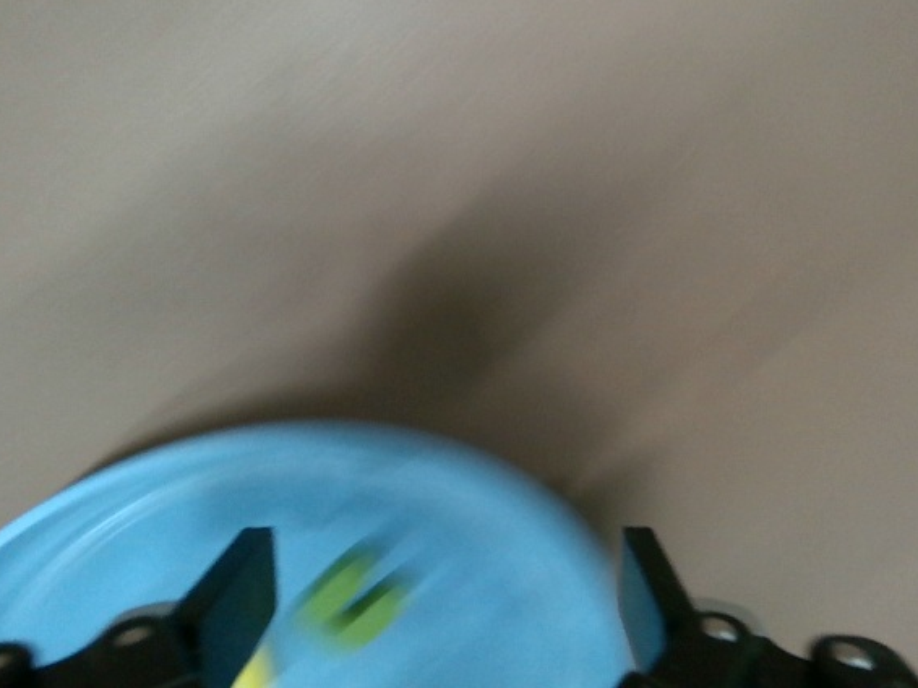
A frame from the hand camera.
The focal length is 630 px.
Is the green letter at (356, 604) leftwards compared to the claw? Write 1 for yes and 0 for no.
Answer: 1
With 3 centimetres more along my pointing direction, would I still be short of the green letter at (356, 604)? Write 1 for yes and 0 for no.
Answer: 0
